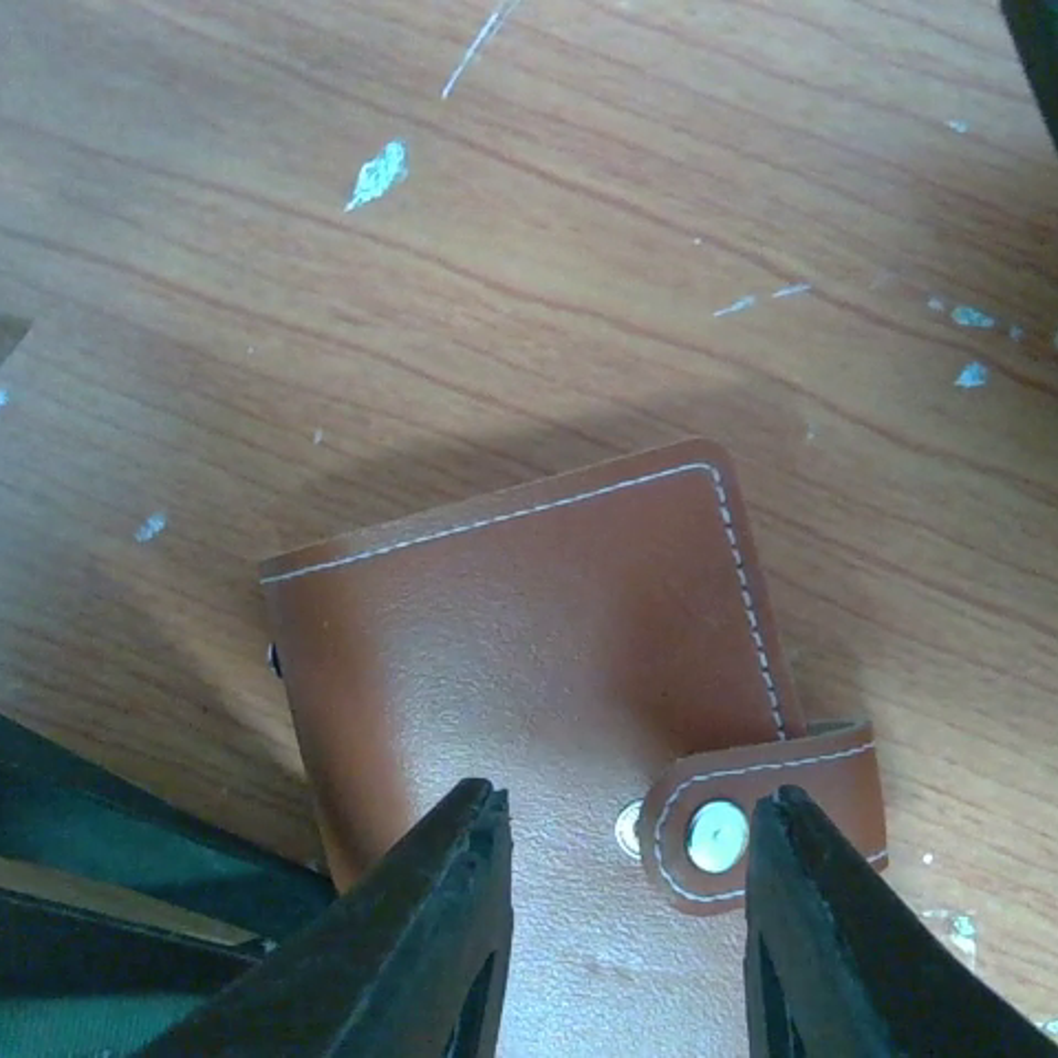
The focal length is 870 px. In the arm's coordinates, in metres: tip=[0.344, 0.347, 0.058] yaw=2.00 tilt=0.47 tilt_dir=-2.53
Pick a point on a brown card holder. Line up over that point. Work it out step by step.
Brown card holder: at (560, 638)
Where the gripper would land: (653, 761)
Error right in the image ≈ -0.014 m
Error up in the image ≈ 0.016 m
Image right, in the arm's axes = (cos(yaw), sin(yaw)) = (cos(2.00), sin(2.00)) = (-0.416, 0.909)
Image up, in the arm's axes = (-sin(yaw), cos(yaw)) = (-0.909, -0.416)
Move = error right · image right + error up · image up = -0.014 · (-0.416, 0.909) + 0.016 · (-0.909, -0.416) = (-0.009, -0.019) m
New position = tip + move = (0.344, 0.347) + (-0.009, -0.019) = (0.335, 0.328) m
Length of the move = √((-0.009)² + (-0.019)²) = 0.021 m
Lined up before the move (within 0.02 m)? 0.021 ≥ 0.02, so no
